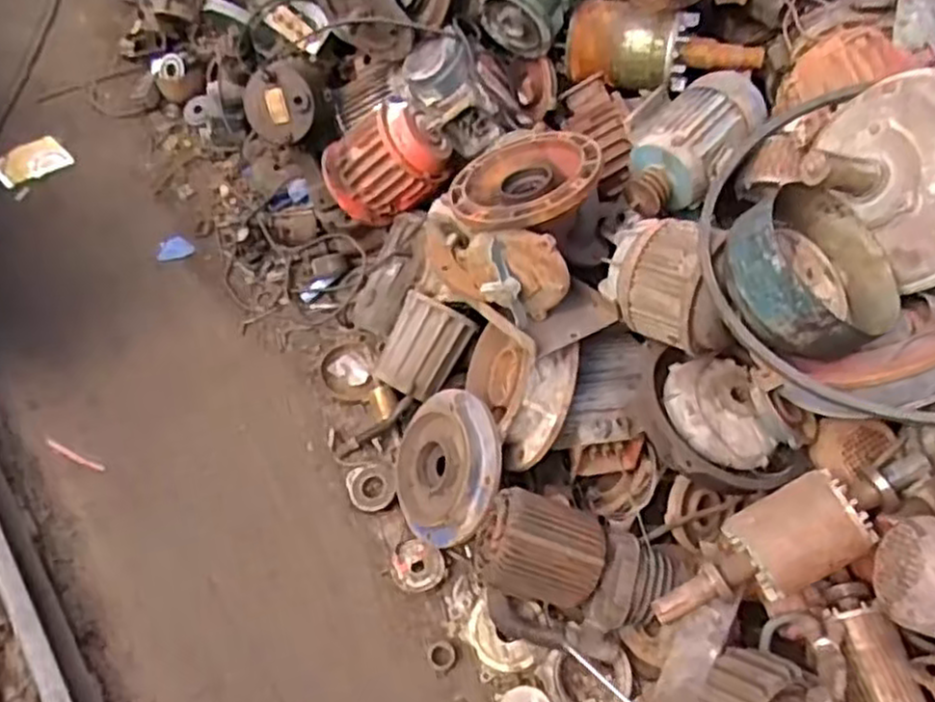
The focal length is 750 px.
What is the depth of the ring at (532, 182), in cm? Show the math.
Endpoints: (452, 180), (597, 185)
True size: about 24.9 cm
Size in pixels = sqrt((597 - 452)^2 + (185 - 180)^2) = 145 px
Distance = focal length * true size / size in pixels = 750 * 24.9 / 145 = 128.8 cm
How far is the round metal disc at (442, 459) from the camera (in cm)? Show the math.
Endpoints: (448, 389), (448, 548)
True size: about 30.6 cm
Size in pixels = 548 - 389 = 159 px
Distance = focal length * true size / size in pixels = 750 * 30.6 / 159 = 144.3 cm
